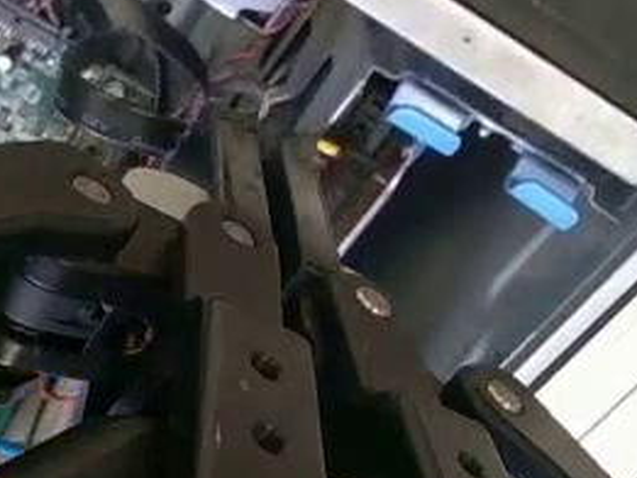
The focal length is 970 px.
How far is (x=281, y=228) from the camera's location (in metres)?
0.148

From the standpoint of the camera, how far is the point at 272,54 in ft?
0.864

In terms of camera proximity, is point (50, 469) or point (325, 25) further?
point (325, 25)

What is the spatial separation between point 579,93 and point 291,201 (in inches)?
2.77

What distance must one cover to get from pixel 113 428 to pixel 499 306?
0.589 ft

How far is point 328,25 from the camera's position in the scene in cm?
25.0

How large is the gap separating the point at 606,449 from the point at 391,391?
36.7 centimetres

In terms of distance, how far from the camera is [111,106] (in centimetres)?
33.7

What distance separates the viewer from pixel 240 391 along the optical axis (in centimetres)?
9.0

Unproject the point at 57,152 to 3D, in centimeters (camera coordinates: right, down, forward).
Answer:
(-3.2, -1.1, 11.5)

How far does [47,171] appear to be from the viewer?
109 mm

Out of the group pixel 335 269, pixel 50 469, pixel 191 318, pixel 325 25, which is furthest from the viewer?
pixel 325 25

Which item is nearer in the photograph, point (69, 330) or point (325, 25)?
point (69, 330)

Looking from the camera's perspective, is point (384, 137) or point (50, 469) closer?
point (50, 469)

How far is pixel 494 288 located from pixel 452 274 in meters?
0.023

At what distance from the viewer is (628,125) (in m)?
0.193

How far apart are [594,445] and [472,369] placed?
1.138ft

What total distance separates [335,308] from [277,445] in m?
0.042

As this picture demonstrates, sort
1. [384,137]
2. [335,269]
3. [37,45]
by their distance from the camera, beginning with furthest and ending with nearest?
1. [37,45]
2. [384,137]
3. [335,269]

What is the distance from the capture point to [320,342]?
0.125 metres

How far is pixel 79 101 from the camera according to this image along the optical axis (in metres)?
0.338

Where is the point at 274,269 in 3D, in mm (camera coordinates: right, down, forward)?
(-6, 4, 122)

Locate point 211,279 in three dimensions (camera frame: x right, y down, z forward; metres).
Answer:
(-0.013, 0.005, 0.113)
